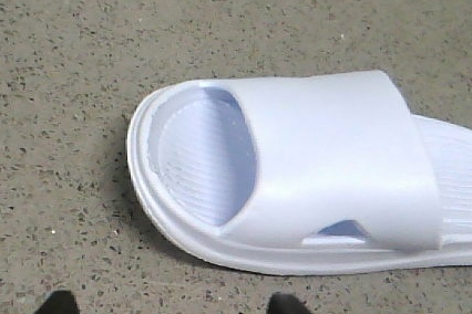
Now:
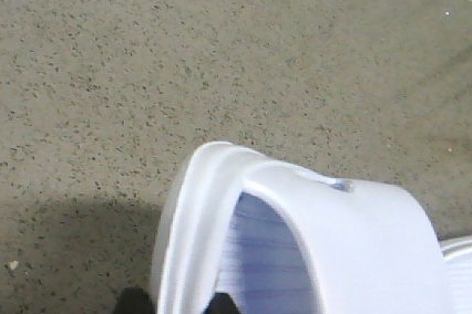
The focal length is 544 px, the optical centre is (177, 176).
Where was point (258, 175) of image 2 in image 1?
moved
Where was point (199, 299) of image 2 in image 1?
moved
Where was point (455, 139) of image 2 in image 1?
out of view
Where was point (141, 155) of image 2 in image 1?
[259, 59]
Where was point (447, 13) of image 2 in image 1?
out of view
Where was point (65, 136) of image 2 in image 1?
[188, 31]
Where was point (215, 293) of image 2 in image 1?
moved
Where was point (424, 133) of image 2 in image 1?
out of view
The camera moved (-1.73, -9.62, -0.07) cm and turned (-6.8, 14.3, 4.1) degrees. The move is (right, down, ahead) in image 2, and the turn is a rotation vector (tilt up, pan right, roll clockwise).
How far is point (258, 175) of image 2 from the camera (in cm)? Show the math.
In image 1: it moved, so can't triangulate
Estimated depth ≈ 14.8 cm
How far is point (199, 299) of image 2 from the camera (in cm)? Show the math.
In image 1: it moved, so can't triangulate
Estimated depth ≈ 10.7 cm
